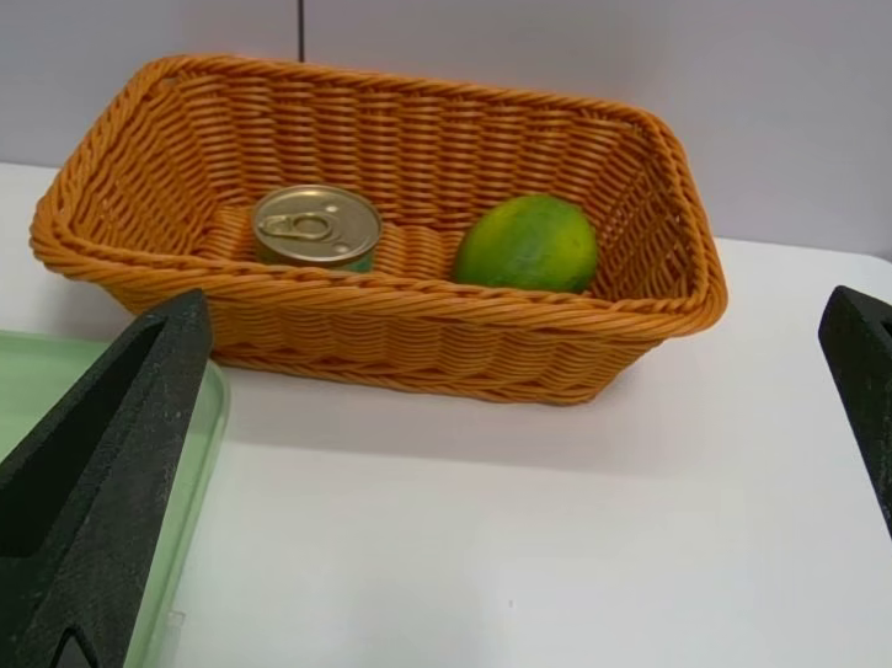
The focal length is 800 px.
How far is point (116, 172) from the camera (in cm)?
38.8
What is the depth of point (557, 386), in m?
0.40
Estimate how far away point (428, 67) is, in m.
0.46
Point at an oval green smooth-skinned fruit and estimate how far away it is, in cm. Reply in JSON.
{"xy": [528, 249], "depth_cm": 38.5}
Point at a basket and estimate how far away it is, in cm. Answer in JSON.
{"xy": [222, 129], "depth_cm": 46.5}
